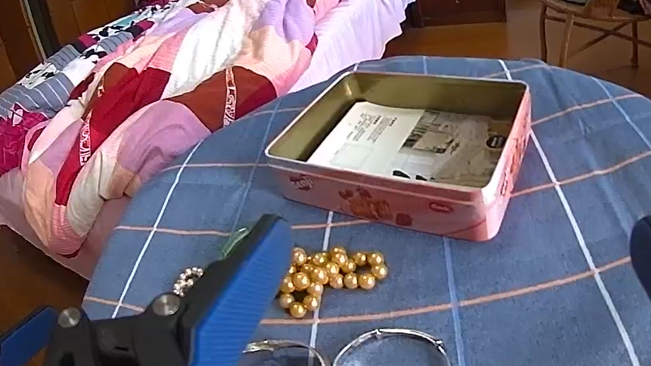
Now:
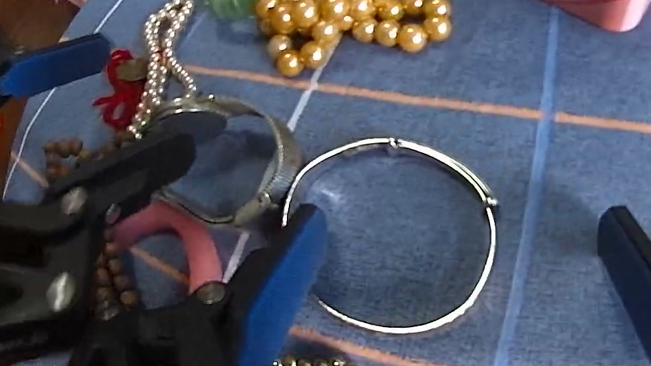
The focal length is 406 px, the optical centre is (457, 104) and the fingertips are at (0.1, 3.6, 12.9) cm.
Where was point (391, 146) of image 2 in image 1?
[377, 333]
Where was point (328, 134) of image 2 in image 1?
[337, 343]
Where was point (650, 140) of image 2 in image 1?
[518, 298]
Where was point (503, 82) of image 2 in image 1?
[426, 293]
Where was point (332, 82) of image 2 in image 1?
[327, 316]
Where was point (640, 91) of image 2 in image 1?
[507, 273]
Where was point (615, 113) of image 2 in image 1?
[494, 291]
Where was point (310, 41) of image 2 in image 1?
[307, 295]
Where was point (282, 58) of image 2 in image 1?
[292, 308]
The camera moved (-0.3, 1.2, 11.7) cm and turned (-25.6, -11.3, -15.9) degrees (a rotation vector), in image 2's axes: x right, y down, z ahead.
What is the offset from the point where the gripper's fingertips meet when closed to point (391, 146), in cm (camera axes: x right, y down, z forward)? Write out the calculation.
Same point in image 1: (377, 333)
Lens distortion: too large to triangulate
Estimated depth ≈ 13.8 cm
Right of the camera = (x − centre x) × depth ÷ focal length = (391 − 457) × 13.8 ÷ 406 = -2.2 cm
Down from the camera = (y − centre y) × depth ÷ focal length = (146 − 104) × 13.8 ÷ 406 = 1.4 cm
From the fingertips = (right, down, depth) − fingertips = (-2.2, 1.4, 13.8) − (0.1, 3.6, 12.9) = (-2.3, -2.2, 0.9) cm
Between the fingers? no
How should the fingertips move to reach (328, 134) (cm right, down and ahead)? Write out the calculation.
Same point in image 1: (337, 343)
Lens distortion: too large to triangulate
Estimated depth ≈ 14.2 cm
Right of the camera ≈ -4.7 cm
Down from the camera ≈ 1.1 cm
From the fingertips = (right, down, depth) − fingertips = (-4.7, 1.1, 14.2) − (0.1, 3.6, 12.9) = (-4.8, -2.5, 1.3) cm
Between the fingers? no
